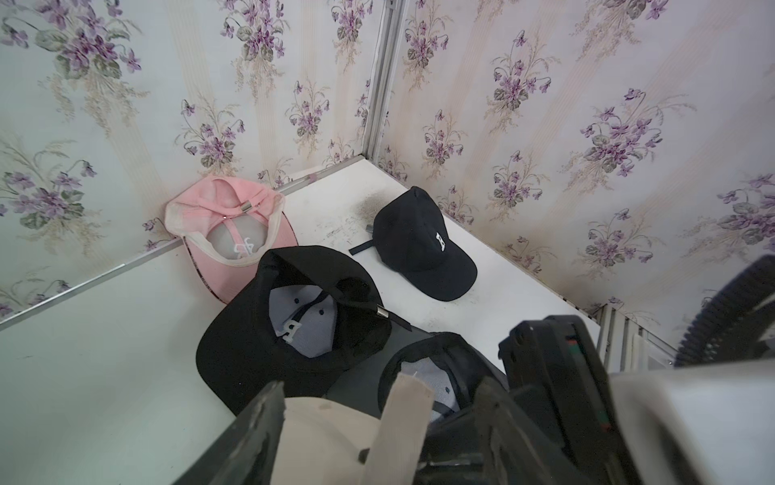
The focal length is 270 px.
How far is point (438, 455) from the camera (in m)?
0.102
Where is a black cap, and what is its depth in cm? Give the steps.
Pixel: (418, 251)
Edges: (389, 203), (455, 298)
Apparent span = √((455 - 389)² + (298 - 203)²) = 116 px
Physical span ≈ 22.6 cm
Depth = focal length · physical span / apparent span = 270 · 22.6 / 116 = 52.6 cm
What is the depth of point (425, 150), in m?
0.765
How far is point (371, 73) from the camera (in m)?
0.713
